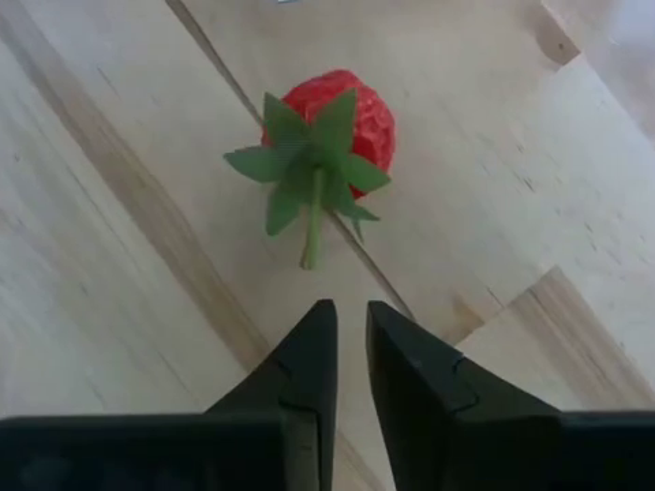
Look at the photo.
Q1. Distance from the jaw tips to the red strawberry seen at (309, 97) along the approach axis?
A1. 0.4 in

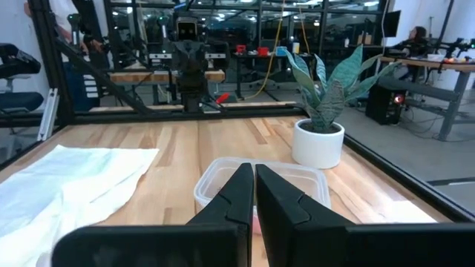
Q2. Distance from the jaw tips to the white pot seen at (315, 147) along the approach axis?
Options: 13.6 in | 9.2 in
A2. 13.6 in

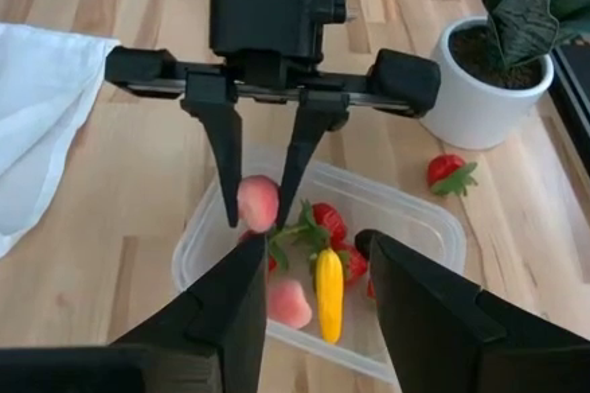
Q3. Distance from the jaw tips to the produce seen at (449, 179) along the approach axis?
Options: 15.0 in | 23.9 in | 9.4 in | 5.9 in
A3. 9.4 in

